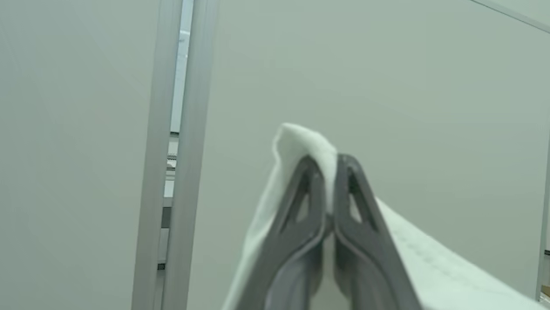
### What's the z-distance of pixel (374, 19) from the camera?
It's roughly 78.6 centimetres from the lens.

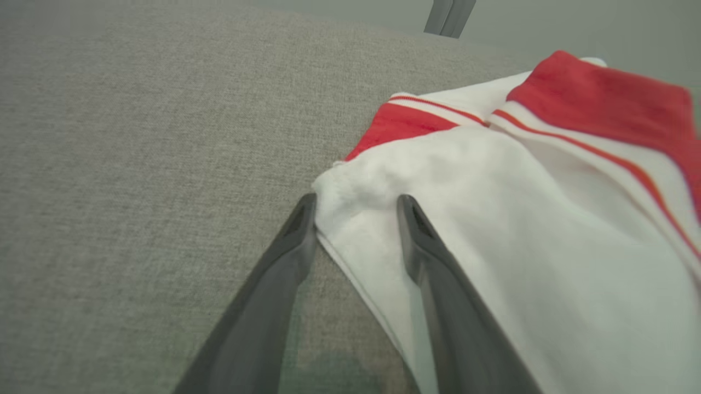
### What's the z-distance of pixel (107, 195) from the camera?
It's roughly 10.2 centimetres from the lens.

